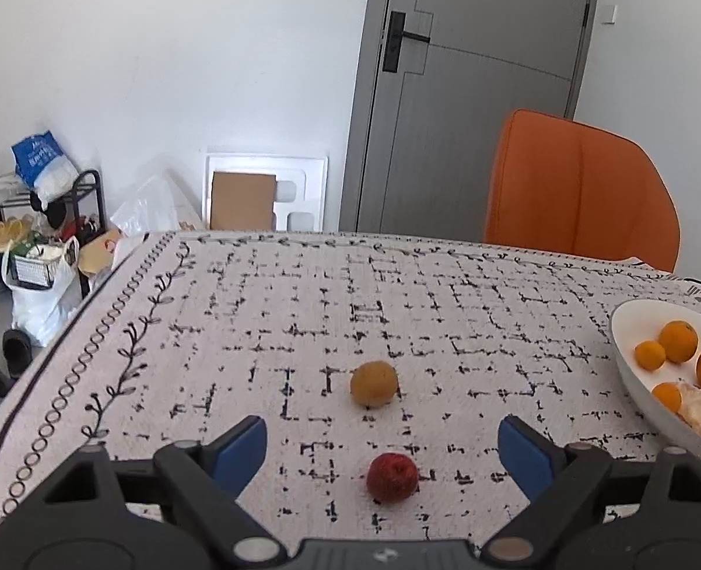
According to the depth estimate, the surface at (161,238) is 41.4 cm from the camera.
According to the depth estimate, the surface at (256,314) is 31.1 cm from the camera.
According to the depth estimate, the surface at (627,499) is 7.5 cm from the camera.
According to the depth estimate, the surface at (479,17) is 134.4 cm from the camera.
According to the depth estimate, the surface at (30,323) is 125.9 cm from the camera.
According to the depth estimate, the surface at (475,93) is 149.0 cm from the camera.
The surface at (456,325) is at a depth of 31.9 cm.
